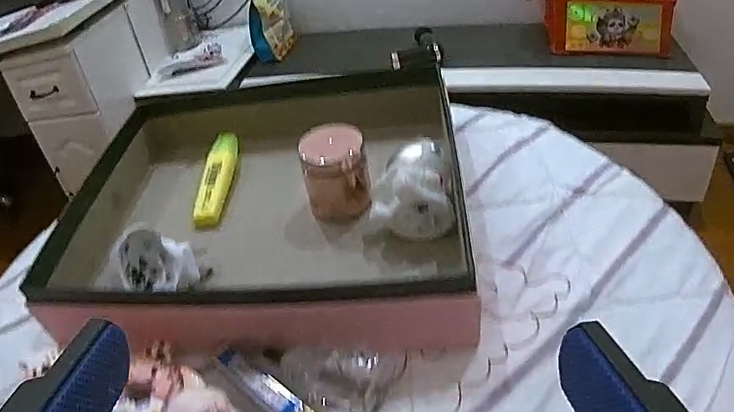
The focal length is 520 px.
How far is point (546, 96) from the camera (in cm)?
107.1
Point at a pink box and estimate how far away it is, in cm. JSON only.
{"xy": [266, 323], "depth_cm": 26.2}
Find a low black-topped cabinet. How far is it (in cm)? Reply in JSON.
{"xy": [567, 72], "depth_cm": 107.5}
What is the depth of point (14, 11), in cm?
137.3
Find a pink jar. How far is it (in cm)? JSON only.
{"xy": [335, 171], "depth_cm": 33.4}
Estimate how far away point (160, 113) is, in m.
0.455
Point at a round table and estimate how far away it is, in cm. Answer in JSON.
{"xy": [592, 276], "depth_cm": 28.1}
